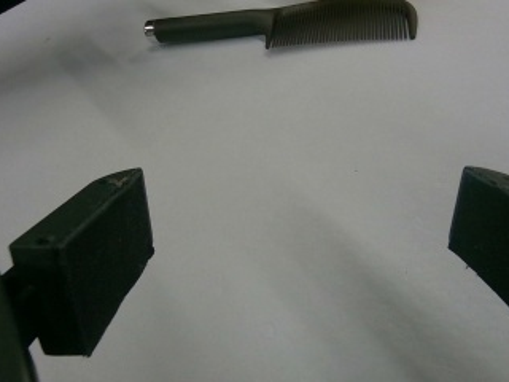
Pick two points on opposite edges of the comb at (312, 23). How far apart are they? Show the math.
Actual size ≈ 21.7 cm
Opposite edges: (145, 35), (415, 17)
Size in pixels = sqrt((415 - 145)^2 + (35 - 17)^2) = 271 px
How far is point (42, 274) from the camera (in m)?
0.063
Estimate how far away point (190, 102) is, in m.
0.251
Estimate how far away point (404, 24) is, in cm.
23.8
